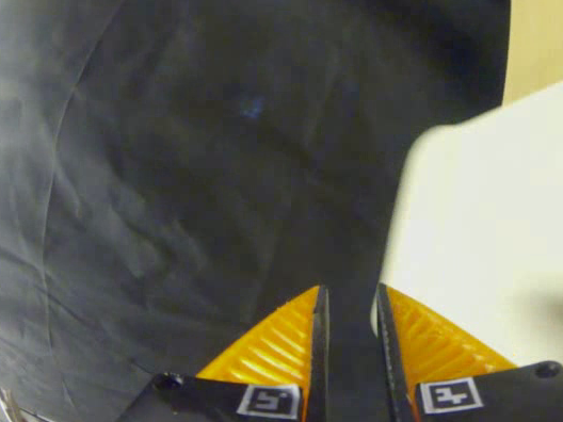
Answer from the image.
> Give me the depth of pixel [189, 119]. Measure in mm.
Maybe 501 millimetres.
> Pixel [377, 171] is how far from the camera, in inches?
Estimated at 21.9 inches.
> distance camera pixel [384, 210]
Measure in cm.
Looks like 57.0 centimetres.
